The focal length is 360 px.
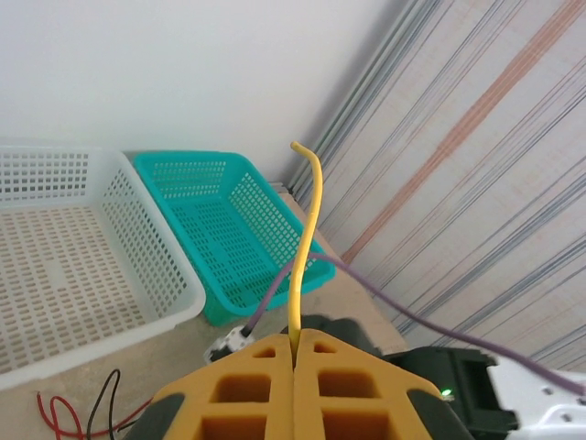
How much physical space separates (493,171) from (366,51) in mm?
410

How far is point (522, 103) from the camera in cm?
66.2

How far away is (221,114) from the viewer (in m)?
0.76

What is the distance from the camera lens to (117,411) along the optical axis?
429 millimetres

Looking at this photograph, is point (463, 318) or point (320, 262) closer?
point (320, 262)

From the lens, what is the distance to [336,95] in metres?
0.93

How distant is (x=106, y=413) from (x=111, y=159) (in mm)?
386

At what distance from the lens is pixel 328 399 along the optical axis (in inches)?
2.41

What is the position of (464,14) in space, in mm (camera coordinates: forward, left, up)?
(711, -353, 409)

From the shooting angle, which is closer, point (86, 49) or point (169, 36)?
point (86, 49)

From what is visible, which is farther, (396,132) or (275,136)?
(275,136)

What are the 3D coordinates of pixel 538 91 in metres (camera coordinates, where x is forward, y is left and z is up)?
(0.644, -0.455, 0.230)

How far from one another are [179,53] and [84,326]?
1.499 ft

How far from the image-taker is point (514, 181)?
0.68m

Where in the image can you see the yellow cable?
(310, 212)

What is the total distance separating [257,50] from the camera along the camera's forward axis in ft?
2.29

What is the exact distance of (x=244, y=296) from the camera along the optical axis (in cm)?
65.0

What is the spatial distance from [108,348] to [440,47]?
80.8 centimetres
